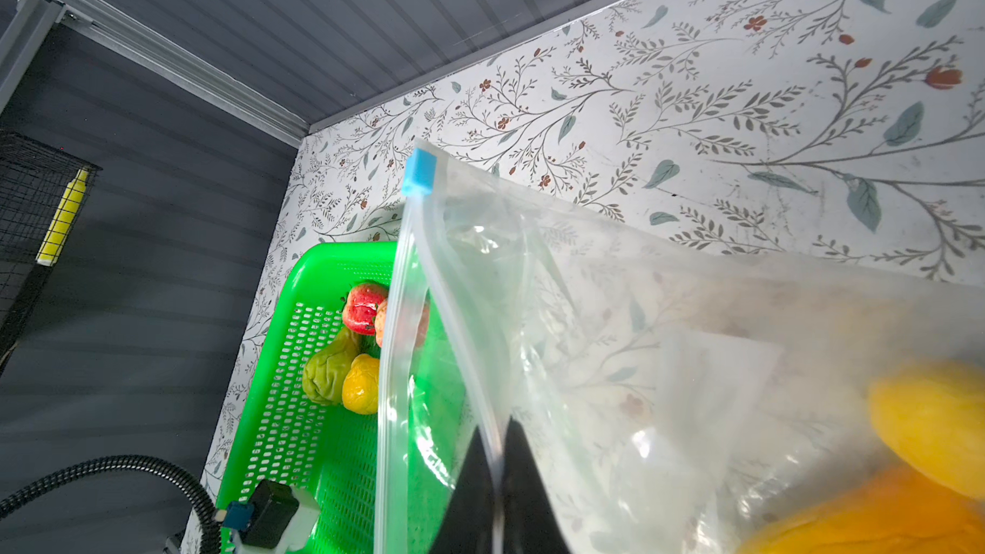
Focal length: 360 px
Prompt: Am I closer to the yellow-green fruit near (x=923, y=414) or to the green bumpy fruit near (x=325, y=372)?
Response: the yellow-green fruit

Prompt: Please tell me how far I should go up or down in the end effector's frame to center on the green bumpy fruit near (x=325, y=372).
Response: down by 8.8 inches

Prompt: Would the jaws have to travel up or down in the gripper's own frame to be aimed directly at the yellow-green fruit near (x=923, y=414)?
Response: down

